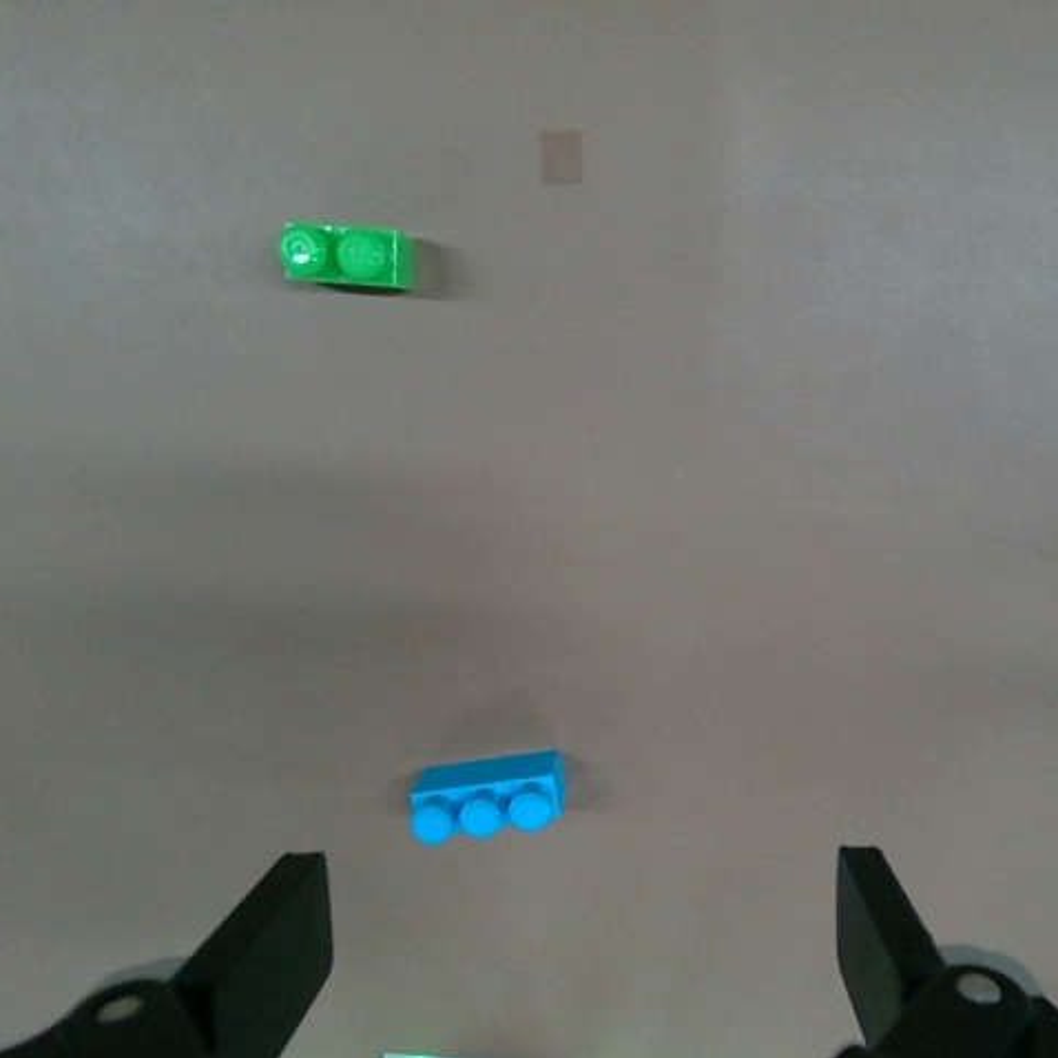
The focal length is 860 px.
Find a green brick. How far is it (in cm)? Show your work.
Location: (322, 253)
Edge pixels: (279, 249), (413, 261)
Apparent span = sqrt((413 - 279)**2 + (261 - 249)**2) = 135 px
True span ~ 7.2 cm
Depth = focal length * true span / apparent span = 860 * 7.2 / 135 = 45.9 cm
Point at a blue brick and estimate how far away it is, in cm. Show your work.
Location: (474, 797)
Edge pixels: (412, 809), (565, 787)
Apparent span = sqrt((565 - 412)**2 + (809 - 787)**2) = 155 px
True span ~ 10.0 cm
Depth = focal length * true span / apparent span = 860 * 10.0 / 155 = 55.5 cm
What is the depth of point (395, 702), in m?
0.58
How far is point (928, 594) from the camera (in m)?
0.56
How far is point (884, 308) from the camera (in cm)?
52.3
